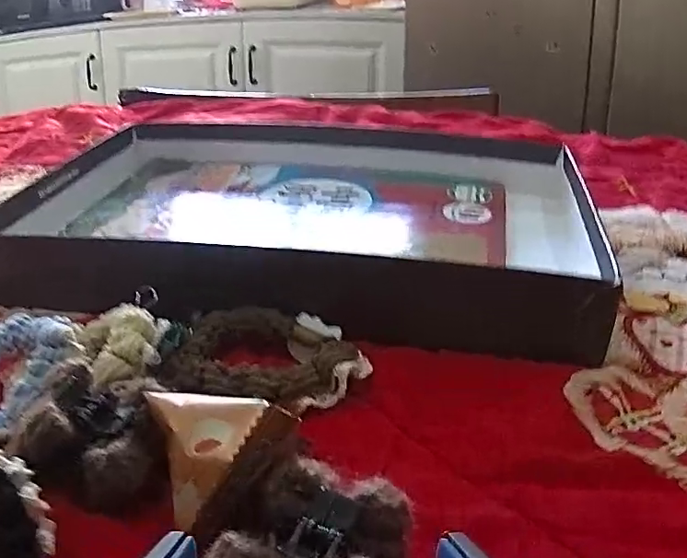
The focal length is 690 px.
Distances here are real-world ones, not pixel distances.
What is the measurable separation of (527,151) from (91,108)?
1.560 ft

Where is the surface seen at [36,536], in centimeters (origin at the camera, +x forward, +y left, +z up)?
(16.8, 8.6, -7.0)

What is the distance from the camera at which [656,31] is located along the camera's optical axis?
4.218 ft

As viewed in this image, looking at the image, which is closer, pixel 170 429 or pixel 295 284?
pixel 170 429

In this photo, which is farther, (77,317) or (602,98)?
(602,98)

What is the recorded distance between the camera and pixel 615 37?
131.4cm

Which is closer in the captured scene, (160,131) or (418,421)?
(418,421)

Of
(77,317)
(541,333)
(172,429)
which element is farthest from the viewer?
(77,317)

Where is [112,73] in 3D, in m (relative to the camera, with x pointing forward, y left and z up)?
(1.921, 0.679, 0.635)

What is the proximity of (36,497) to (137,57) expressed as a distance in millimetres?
1929

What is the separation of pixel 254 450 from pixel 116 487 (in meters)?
0.050

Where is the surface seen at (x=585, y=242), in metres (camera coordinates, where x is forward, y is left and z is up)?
(0.346, -0.127, 0.022)

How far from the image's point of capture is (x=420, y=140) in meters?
0.473

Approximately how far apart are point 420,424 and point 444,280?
0.205 ft

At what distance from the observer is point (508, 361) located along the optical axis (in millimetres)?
282

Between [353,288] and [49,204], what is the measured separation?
225 mm

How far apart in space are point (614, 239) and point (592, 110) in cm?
111.4

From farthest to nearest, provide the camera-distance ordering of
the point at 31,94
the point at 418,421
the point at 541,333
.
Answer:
the point at 31,94 > the point at 541,333 > the point at 418,421

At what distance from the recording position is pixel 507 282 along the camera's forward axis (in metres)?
0.271

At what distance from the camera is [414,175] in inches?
18.65

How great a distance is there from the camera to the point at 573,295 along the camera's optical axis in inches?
10.55

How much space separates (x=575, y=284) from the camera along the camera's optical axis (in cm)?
26.6

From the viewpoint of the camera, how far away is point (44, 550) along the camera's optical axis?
0.169 m
